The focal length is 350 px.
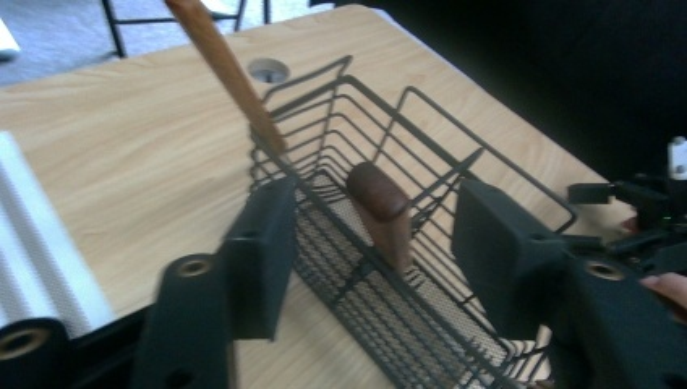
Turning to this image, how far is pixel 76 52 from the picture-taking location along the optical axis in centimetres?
123.0

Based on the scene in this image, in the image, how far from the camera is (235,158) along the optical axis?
330 mm

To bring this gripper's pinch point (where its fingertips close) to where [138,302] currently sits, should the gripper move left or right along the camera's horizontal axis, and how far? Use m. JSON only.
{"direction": "left", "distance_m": 0.150}

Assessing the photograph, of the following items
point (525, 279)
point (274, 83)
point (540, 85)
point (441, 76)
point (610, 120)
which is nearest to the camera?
point (525, 279)

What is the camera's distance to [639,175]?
36.2cm

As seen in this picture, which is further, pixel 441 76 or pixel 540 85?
pixel 540 85

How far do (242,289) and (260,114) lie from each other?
0.387 ft

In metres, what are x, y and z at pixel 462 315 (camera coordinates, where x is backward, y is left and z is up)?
(-0.281, -0.095, -0.097)

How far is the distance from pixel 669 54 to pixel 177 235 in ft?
4.000

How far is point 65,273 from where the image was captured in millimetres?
239

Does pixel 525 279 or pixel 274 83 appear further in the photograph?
pixel 274 83

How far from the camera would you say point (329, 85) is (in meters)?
0.225

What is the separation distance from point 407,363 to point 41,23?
1.712 m

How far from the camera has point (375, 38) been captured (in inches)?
20.31

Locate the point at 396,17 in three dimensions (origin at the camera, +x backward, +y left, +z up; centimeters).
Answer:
(-150.6, -22.6, 76.5)

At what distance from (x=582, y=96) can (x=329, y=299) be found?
1.175m

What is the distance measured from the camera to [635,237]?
304 millimetres

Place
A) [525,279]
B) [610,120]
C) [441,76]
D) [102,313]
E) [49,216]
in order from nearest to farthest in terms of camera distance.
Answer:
[525,279] → [102,313] → [49,216] → [441,76] → [610,120]

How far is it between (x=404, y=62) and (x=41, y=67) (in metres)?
1.293

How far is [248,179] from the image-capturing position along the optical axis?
320 mm

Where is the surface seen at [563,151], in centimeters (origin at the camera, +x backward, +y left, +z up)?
(-45.5, -28.5, 5.6)

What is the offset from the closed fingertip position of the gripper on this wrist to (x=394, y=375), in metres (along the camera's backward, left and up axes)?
(-0.130, -0.026, -0.118)

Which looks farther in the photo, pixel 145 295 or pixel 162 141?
pixel 162 141

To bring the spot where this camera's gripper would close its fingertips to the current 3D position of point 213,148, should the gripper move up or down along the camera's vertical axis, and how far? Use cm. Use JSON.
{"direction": "up", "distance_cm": 5.1}

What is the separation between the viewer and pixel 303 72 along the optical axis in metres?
0.431

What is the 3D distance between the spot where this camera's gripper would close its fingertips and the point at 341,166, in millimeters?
235

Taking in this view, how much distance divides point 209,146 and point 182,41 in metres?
1.279
